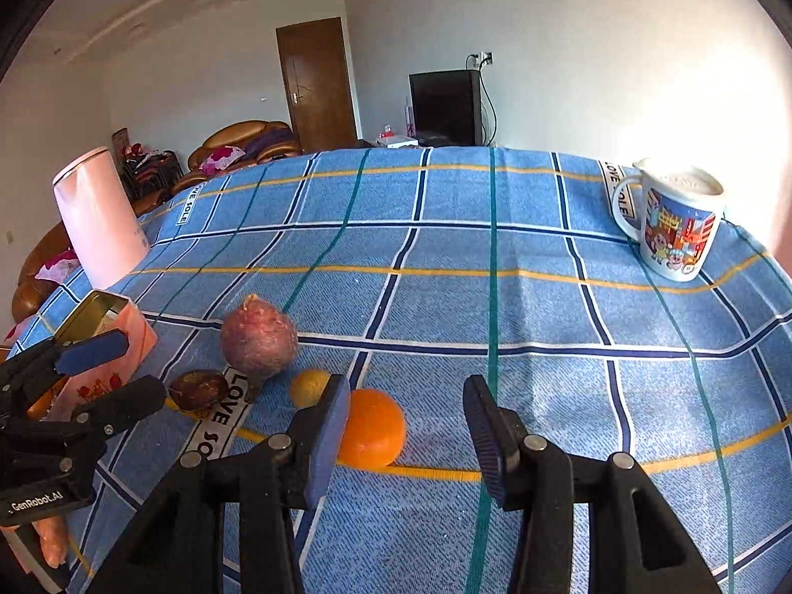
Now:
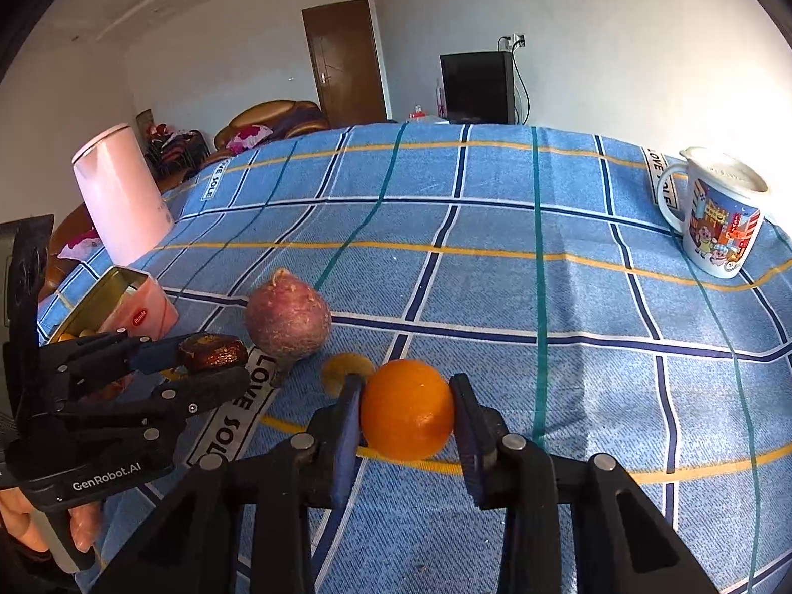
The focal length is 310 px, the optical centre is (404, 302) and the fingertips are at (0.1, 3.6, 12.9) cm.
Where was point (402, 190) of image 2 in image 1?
[364, 214]
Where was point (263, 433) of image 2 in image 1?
[239, 445]
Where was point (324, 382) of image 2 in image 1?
[293, 397]
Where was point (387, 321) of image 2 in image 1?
[349, 340]
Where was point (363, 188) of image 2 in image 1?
[328, 213]
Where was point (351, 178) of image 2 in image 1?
[317, 204]
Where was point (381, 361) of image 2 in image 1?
[344, 376]
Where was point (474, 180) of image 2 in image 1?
[433, 203]
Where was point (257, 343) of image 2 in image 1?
[231, 362]
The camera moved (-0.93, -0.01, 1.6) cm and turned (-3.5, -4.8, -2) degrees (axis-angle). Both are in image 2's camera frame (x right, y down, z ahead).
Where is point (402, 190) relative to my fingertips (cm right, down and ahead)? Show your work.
Match in image 1: (364, 214)
Lens distortion: small
With the camera's turn undone = (364, 214) rotated by (3.5, 4.8, 2) degrees = (393, 193)
Parallax in x = 393 - 402 = -9 px, too small to triangulate
Depth by eye ~ 30.2 cm
Right of the camera ~ -0.3 cm
Down from the camera ~ -11.5 cm
From the fingertips = (right, down, depth) - fingertips = (-0.3, -11.5, 30.2) - (0.1, 3.6, 12.9) = (-0.4, -15.1, 17.3) cm
Would closing now pinch that exact spot? no
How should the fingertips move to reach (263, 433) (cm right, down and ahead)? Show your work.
Match in image 1: (239, 445)
Lens distortion: too large to triangulate
Depth by eye ~ 14.0 cm
Right of the camera ~ -7.4 cm
Down from the camera ~ 6.9 cm
From the fingertips = (right, down, depth) - fingertips = (-7.4, 6.9, 14.0) - (0.1, 3.6, 12.9) = (-7.5, 3.3, 1.1) cm
Would closing now pinch that exact spot? no
